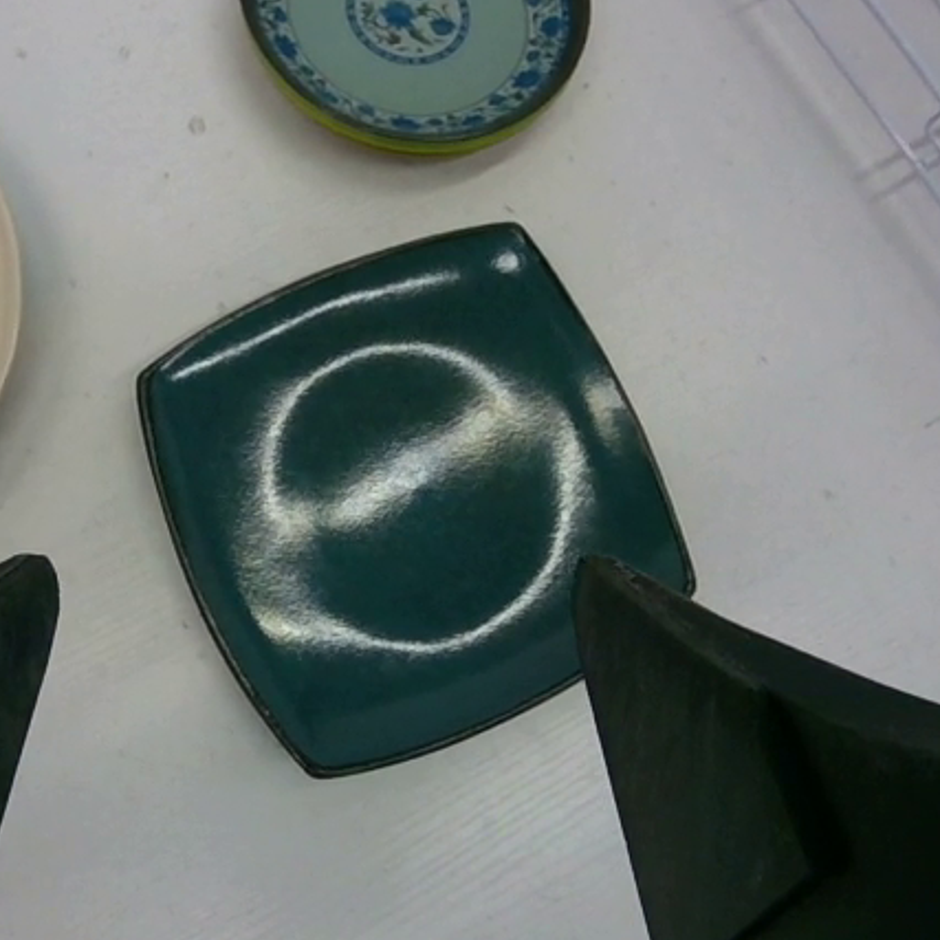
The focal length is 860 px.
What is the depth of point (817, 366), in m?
0.376
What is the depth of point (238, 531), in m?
0.317
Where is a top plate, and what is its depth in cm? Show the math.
Location: (414, 42)
Endpoints: (260, 45), (582, 45)
Apparent size = 582 − 260 = 322 px
Actual size ≈ 13.6 cm
Distance from the camera = focal length × actual size ÷ apparent size = 860 × 13.6 ÷ 322 = 36.3 cm
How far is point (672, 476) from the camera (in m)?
0.361
